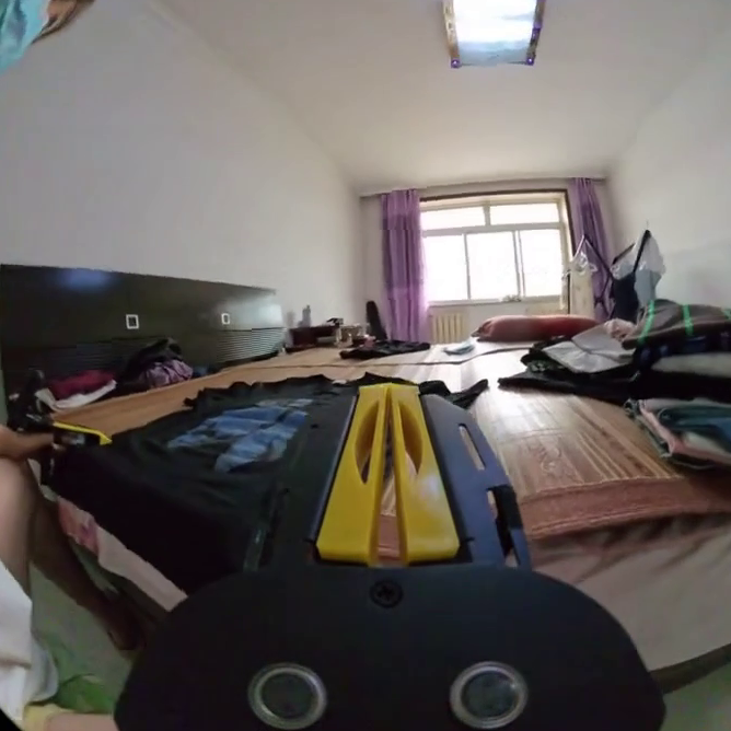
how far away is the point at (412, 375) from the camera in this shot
It's roughly 126 centimeters from the lens.
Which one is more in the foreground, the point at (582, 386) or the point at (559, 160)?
the point at (582, 386)
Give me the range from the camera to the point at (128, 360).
Its depth is about 140 centimeters.
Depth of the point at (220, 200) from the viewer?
I'd say 237 centimeters.
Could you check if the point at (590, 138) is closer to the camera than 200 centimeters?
No.
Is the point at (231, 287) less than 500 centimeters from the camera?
Yes.
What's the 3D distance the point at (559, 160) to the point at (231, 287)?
The distance is about 538 centimeters.
